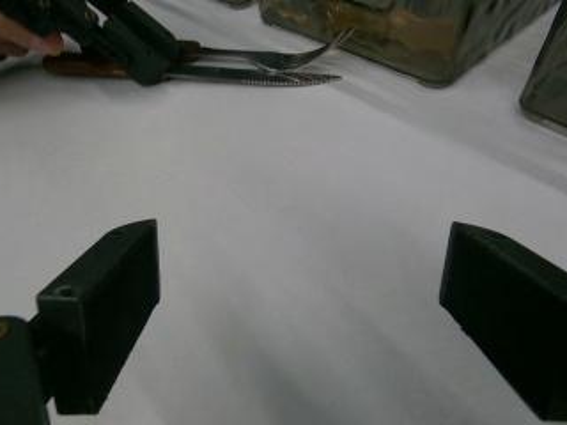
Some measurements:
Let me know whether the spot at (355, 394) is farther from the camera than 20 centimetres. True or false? False.
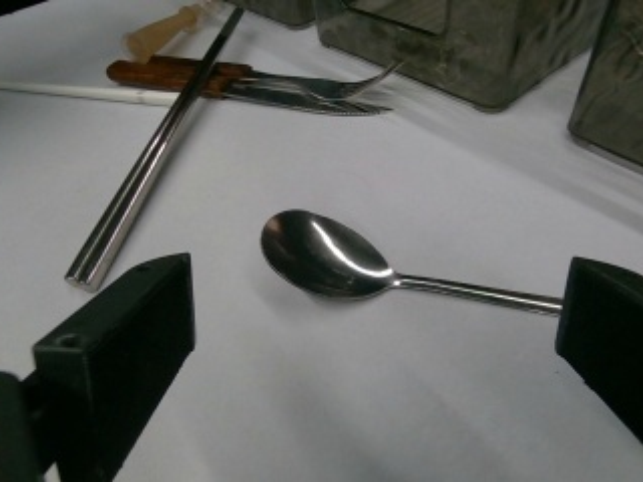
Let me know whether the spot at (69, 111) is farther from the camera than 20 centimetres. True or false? True.
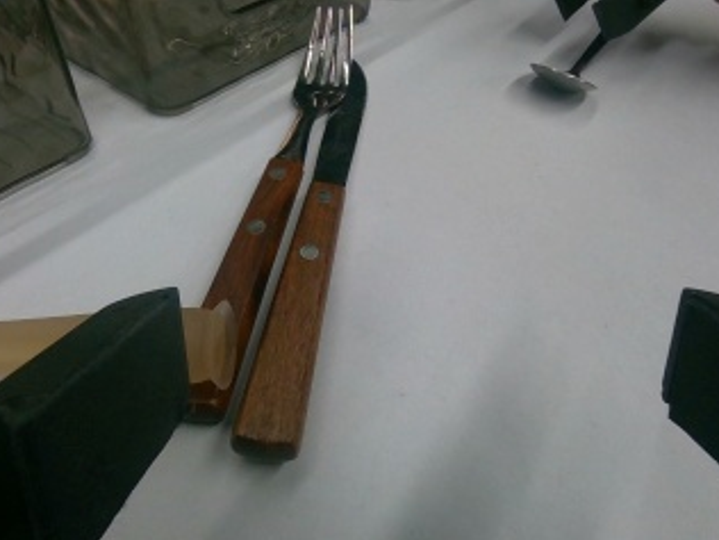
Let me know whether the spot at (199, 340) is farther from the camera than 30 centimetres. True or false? False.
